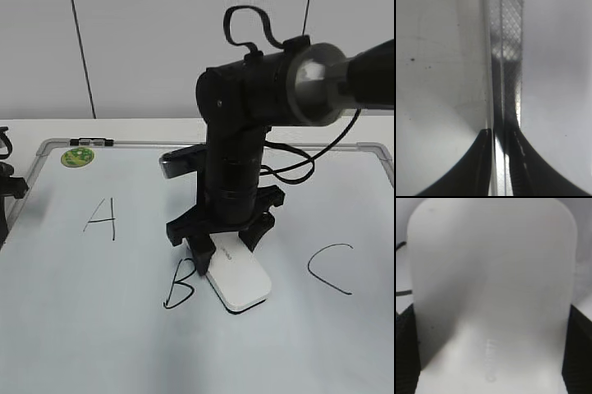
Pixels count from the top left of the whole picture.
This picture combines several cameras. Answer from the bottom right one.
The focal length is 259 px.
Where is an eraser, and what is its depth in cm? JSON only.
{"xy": [492, 285], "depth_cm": 10.0}
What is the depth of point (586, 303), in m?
0.14
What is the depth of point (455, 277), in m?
0.10
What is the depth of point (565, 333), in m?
0.10
